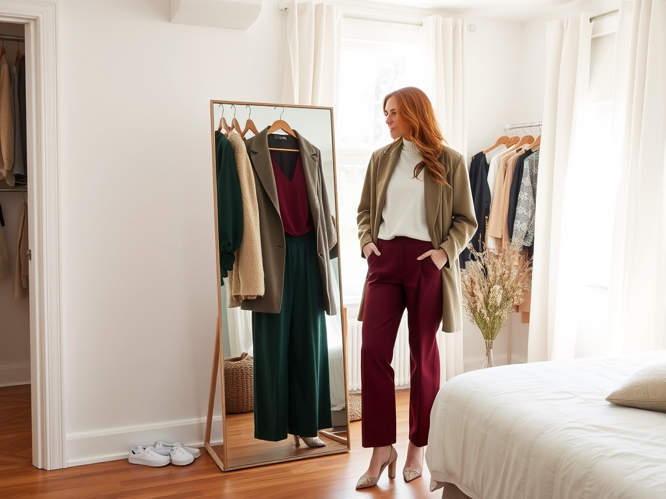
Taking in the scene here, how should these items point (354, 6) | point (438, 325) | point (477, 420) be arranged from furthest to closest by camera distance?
point (354, 6), point (438, 325), point (477, 420)

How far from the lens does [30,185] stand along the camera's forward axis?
108 inches

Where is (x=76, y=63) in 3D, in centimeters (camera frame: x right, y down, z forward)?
(-116, -84, 282)

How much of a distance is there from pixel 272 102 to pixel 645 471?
2490 mm

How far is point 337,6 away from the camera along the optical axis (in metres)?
3.57

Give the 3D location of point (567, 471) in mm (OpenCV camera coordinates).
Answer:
(538, 510, 1428)

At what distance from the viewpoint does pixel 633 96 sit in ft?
10.1

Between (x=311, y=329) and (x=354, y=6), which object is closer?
(x=311, y=329)

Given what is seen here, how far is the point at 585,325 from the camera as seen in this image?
374cm

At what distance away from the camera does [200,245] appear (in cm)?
307

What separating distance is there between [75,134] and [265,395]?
4.81ft

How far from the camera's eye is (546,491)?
1479mm

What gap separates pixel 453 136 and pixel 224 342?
75.8 inches

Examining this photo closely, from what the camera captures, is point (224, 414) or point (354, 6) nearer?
point (224, 414)

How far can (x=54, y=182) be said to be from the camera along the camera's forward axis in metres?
2.75

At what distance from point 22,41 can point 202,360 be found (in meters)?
2.64

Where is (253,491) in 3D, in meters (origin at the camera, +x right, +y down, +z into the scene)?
(-0.32, 0.99, 2.54)

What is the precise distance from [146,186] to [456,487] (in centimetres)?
194

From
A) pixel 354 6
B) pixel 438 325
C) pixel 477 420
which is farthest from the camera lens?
pixel 354 6

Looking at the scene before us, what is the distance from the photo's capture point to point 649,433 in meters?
1.48

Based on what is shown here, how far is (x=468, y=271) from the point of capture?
12.3ft

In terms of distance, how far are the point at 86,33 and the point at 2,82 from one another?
1283mm

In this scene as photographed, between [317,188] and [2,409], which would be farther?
[2,409]
